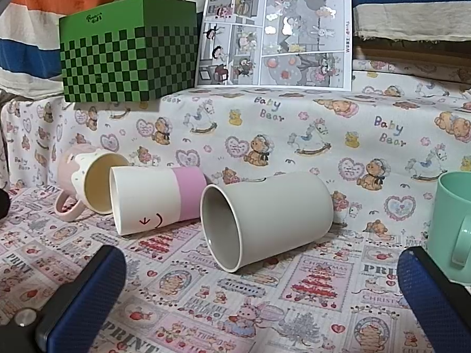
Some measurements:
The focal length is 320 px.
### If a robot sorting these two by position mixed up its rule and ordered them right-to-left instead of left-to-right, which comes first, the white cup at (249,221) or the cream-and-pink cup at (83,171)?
The white cup

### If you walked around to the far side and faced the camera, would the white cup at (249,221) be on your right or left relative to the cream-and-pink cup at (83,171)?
Left

